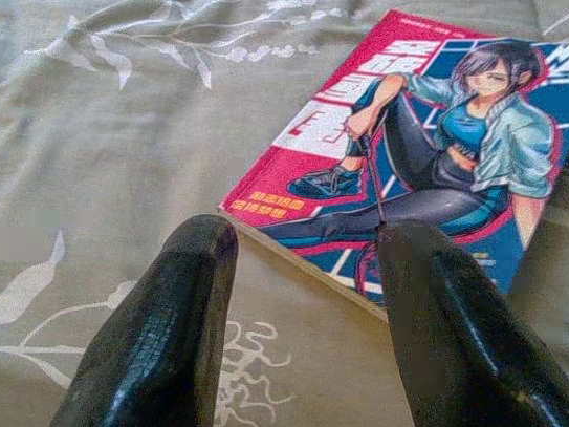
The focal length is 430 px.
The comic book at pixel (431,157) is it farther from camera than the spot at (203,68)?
no
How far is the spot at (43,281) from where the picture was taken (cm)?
18.9 cm
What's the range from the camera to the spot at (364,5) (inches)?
10.1 in
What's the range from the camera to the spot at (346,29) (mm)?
249 mm
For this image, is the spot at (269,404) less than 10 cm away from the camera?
no
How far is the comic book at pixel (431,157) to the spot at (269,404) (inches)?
5.1 in
